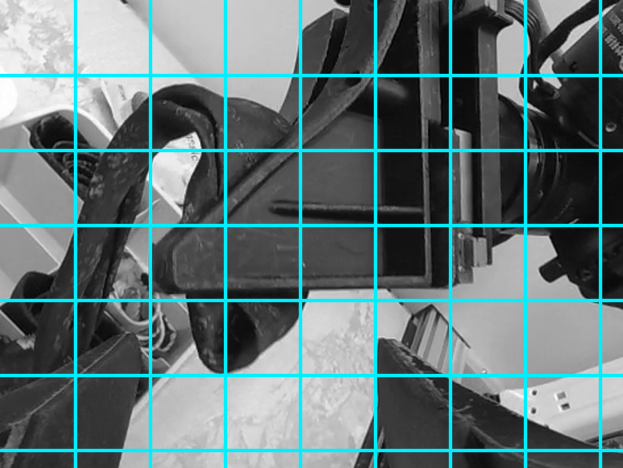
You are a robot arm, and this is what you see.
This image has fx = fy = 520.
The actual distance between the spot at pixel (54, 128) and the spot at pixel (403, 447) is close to 42.7 centimeters.
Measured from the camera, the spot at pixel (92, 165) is 46.1 centimeters away.
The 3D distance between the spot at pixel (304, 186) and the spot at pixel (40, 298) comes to 28.5 centimeters.
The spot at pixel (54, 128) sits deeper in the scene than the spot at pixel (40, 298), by 8.3 centimeters.
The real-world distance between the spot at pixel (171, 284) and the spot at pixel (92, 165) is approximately 38.0 centimeters.
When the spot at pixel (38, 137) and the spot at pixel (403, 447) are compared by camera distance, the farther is the spot at pixel (38, 137).
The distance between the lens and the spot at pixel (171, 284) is 12.7 centimeters.
